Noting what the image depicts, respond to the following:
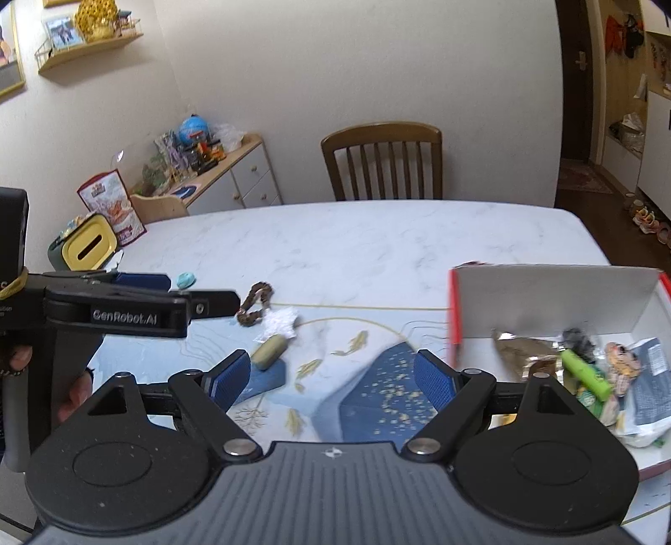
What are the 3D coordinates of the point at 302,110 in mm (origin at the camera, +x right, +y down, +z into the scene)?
(-118, -691, 1144)

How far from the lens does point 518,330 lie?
1.048 ft

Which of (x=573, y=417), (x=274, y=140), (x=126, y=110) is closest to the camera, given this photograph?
(x=573, y=417)

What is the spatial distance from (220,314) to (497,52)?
124.6 cm

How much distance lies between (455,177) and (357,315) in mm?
1028

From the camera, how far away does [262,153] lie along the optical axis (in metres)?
1.269

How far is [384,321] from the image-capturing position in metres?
0.400

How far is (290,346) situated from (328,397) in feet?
0.312

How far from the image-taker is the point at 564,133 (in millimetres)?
2014

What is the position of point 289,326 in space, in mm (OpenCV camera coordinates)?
(-56, 61, 406)

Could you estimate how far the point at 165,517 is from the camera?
0.033m

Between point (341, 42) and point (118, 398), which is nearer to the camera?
point (118, 398)

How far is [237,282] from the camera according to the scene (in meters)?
0.533

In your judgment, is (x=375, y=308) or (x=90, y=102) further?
(x=90, y=102)

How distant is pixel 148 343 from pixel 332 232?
39.0 centimetres

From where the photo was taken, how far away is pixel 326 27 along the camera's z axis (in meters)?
0.891

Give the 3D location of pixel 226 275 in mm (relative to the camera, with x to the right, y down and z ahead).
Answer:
(-194, -10, 557)

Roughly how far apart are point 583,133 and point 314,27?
2.617 m

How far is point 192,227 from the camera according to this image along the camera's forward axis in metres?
0.756

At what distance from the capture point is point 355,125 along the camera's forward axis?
1054 millimetres

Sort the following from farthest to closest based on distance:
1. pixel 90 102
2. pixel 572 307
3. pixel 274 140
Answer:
pixel 274 140
pixel 90 102
pixel 572 307

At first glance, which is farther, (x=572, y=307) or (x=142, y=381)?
(x=142, y=381)

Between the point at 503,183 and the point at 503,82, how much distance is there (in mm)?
438
